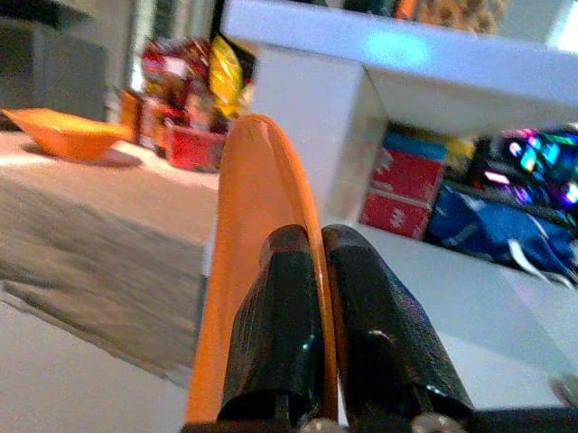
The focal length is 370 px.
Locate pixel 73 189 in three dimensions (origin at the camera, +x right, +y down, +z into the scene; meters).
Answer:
(-0.274, -0.029, 0.459)

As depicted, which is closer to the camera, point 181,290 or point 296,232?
point 296,232

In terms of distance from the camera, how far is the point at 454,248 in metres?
0.957

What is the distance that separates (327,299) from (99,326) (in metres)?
0.479

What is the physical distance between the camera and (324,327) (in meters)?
0.067

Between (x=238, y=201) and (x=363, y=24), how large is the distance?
195 mm

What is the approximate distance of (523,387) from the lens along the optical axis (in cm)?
39.7

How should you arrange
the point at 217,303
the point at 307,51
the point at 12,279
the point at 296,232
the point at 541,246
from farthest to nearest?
the point at 541,246
the point at 12,279
the point at 307,51
the point at 217,303
the point at 296,232

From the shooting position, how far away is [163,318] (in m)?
0.419

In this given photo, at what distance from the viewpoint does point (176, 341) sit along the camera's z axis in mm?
422

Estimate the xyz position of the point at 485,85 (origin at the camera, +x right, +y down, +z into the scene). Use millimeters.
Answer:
(151, -99, 280)

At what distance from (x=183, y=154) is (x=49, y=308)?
371 millimetres

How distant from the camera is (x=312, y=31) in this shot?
0.308 meters

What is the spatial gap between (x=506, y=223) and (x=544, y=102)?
744 mm

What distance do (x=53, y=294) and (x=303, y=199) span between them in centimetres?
49.7

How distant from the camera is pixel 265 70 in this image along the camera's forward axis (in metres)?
0.329

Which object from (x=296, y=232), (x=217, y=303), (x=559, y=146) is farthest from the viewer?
(x=559, y=146)

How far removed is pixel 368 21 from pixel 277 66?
85 millimetres

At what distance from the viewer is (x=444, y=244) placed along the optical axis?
970mm

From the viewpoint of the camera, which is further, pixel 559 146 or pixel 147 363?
pixel 559 146

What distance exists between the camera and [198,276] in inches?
15.35

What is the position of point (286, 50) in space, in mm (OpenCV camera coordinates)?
(-3, -143, 320)

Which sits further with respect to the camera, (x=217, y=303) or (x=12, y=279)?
(x=12, y=279)
